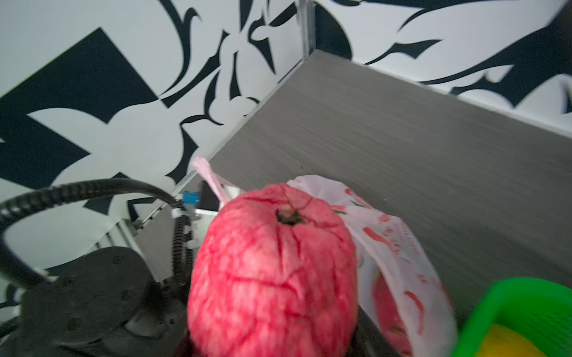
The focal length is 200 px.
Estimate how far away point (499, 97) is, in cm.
43.6
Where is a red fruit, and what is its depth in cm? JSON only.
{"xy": [273, 298], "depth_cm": 5.8}
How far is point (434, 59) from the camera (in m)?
0.478
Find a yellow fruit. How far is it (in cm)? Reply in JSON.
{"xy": [503, 342], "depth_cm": 23.5}
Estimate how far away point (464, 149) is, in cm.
39.8
